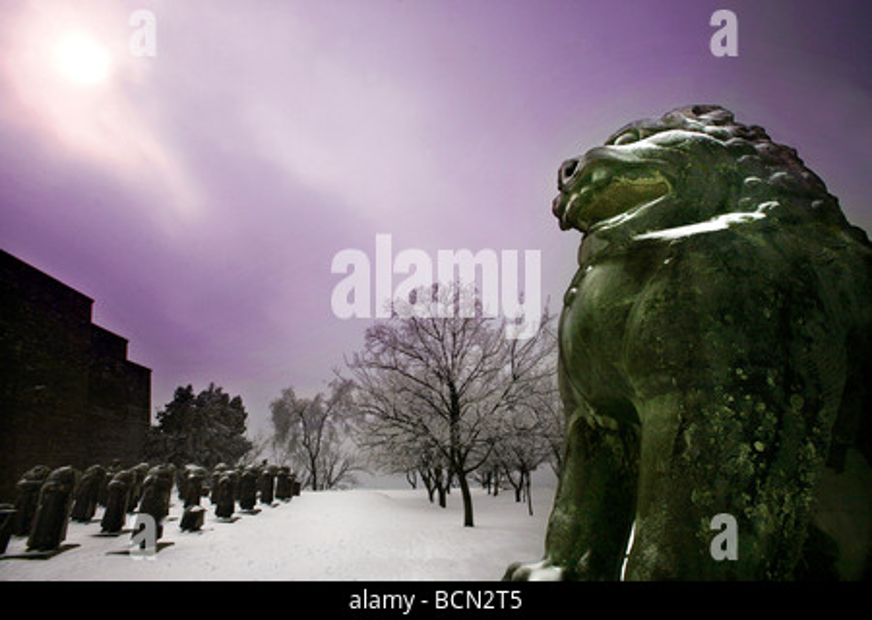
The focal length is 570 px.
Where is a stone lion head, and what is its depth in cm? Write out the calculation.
Position in the image: (688, 179)
Edges: (560, 179), (824, 186)
Span in the image = √((824 − 560)² + (186 − 179)²) = 264 px
Real span ≈ 89.6 cm
Distance from the camera = focal length × real span / span in the image = 570 × 89.6 / 264 = 193.5 cm
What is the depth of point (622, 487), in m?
1.928
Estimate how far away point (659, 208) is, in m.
1.898
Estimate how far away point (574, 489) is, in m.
1.951
